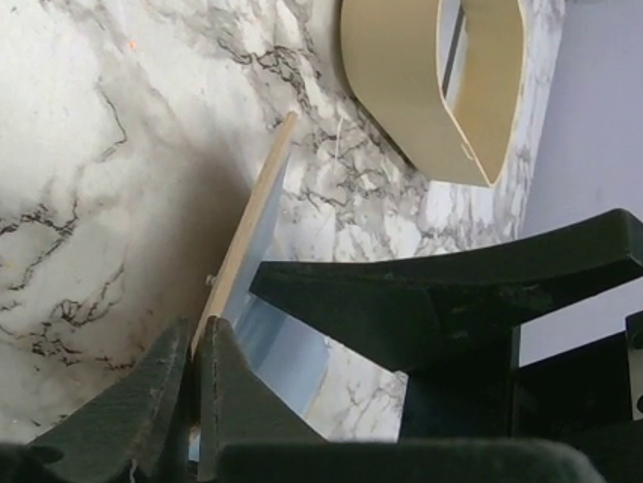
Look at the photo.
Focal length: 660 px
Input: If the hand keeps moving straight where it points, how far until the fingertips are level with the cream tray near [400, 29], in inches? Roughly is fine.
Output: 6
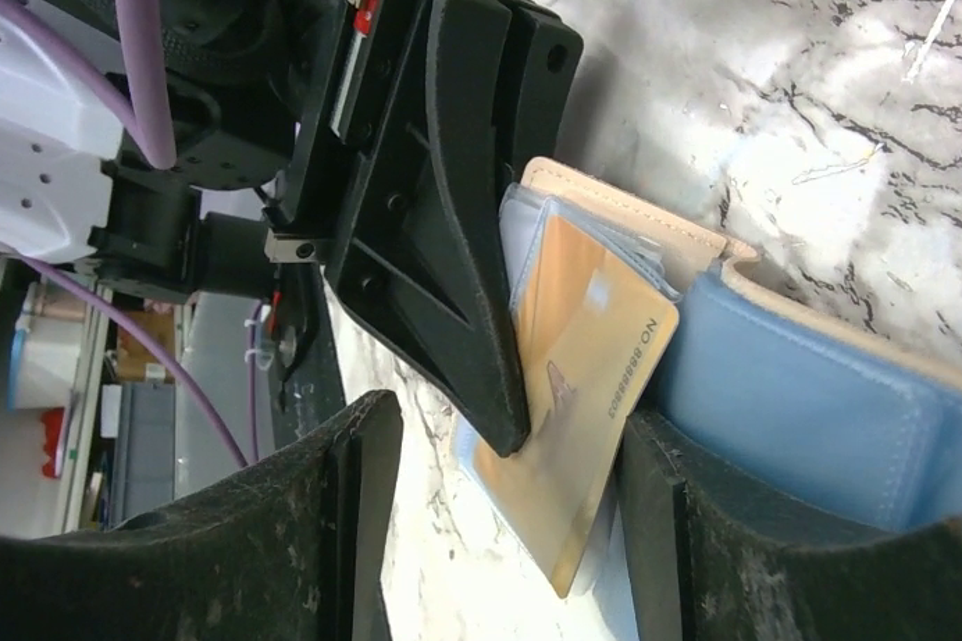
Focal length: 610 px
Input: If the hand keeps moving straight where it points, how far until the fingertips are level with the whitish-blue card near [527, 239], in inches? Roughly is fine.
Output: 2
